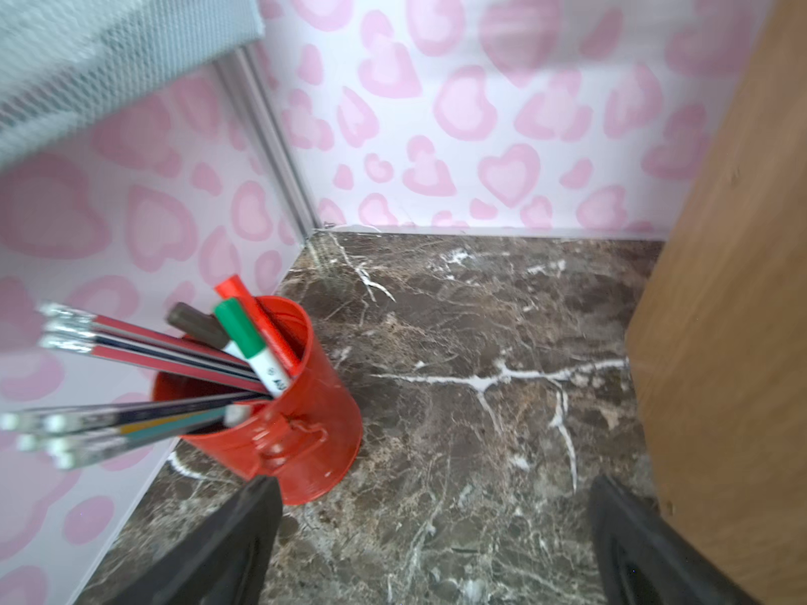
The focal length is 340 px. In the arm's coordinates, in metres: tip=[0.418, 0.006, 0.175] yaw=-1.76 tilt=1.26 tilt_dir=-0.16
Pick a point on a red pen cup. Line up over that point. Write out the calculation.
Red pen cup: pixel (300, 439)
Where the gripper would land: (452, 589)
Offset right in the image ≈ -0.084 m
Offset up in the image ≈ 0.055 m
Image right, in the arm's axes = (cos(yaw), sin(yaw)) = (cos(-1.76), sin(-1.76)) = (-0.188, -0.982)
Image up, in the arm's axes = (-sin(yaw), cos(yaw)) = (0.982, -0.188)
Move = offset right × image right + offset up × image up = -0.084 × (-0.188, -0.982) + 0.055 × (0.982, -0.188) = (0.070, 0.072) m
Target = tip + move = (0.418, 0.006) + (0.070, 0.072) = (0.488, 0.078) m
Length of the move = √(0.070² + 0.072²) = 0.100 m
Lined up already (within 0.02 m)? 0.100 ≥ 0.02, so no
